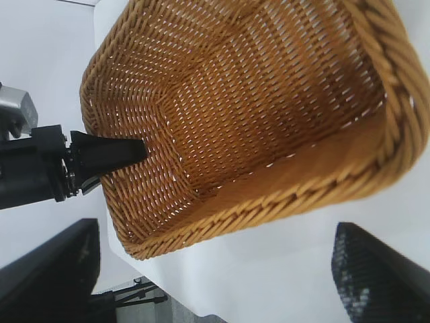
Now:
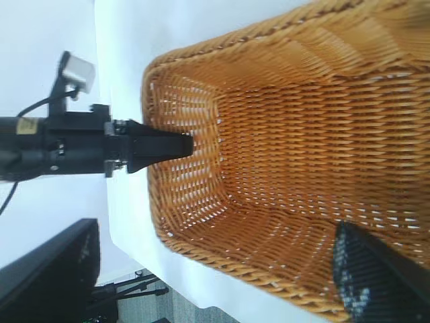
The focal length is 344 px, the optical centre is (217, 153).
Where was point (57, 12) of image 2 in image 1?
[57, 21]
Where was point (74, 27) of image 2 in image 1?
[74, 35]
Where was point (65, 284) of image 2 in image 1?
on the gripper
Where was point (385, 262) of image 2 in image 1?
on the gripper
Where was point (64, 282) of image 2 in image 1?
on the gripper
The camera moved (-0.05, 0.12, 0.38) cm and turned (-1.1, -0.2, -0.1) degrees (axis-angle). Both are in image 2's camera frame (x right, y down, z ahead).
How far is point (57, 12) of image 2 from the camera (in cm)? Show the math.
In image 1: (57, 21)
Lens distortion: small
Corrected for the turn = (57, 21) rotated by (1.1, 0.2, 0.1) degrees = (57, 13)
Parallax in y = 13 - 12 = 1 px, too small to triangulate
Estimated depth ~ 68.7 cm
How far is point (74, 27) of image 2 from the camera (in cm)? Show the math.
In image 1: (74, 35)
Lens distortion: small
Corrected for the turn = (74, 35) rotated by (1.1, 0.2, 0.1) degrees = (75, 27)
Parallax in x = 75 - 74 = 1 px, too small to triangulate
Estimated depth ~ 71.0 cm
